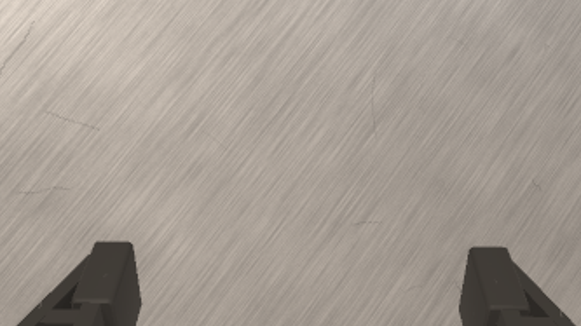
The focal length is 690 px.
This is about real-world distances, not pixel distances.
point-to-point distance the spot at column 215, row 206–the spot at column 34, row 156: 2.1 inches
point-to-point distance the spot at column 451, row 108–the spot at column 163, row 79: 3.6 inches
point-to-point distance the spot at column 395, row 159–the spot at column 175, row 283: 3.0 inches
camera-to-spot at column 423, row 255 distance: 8.7 inches
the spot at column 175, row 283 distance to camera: 7.9 inches
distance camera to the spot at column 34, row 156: 7.5 inches
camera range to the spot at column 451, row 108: 8.7 inches
